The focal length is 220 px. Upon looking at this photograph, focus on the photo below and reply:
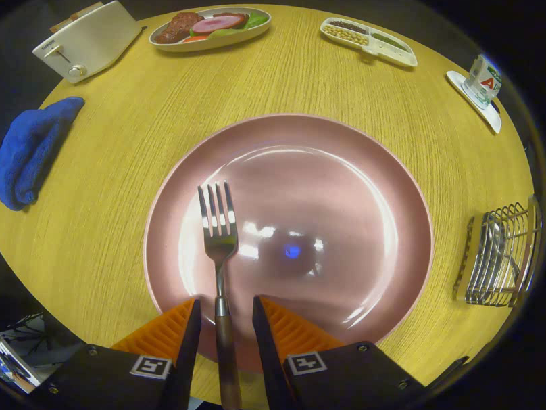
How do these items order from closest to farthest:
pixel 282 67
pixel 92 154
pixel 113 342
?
1. pixel 113 342
2. pixel 92 154
3. pixel 282 67

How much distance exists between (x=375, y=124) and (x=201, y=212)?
0.579 ft

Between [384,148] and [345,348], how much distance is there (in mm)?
137

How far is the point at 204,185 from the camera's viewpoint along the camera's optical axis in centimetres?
14.5

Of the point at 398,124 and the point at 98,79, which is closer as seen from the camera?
the point at 398,124

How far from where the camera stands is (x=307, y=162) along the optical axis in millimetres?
155

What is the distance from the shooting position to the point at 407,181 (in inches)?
5.27

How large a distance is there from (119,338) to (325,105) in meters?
0.297

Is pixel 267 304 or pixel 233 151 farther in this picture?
pixel 233 151

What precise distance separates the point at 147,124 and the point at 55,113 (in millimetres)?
154

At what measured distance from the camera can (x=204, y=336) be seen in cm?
11.1

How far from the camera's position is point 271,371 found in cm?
6.5

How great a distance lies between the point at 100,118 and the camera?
7.05 inches

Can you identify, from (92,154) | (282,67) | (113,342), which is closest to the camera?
(113,342)

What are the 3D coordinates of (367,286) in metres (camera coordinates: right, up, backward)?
(0.069, -0.062, -0.135)

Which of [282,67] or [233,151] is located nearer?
[233,151]

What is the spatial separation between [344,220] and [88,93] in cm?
36.9

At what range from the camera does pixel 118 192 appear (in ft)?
0.508

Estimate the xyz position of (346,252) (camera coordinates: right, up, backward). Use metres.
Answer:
(0.051, -0.035, -0.142)

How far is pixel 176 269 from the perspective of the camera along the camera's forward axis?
128 mm

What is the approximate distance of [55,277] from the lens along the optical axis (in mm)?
127

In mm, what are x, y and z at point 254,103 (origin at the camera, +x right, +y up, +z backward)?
(-12, 105, -181)

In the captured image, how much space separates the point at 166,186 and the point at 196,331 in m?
0.101
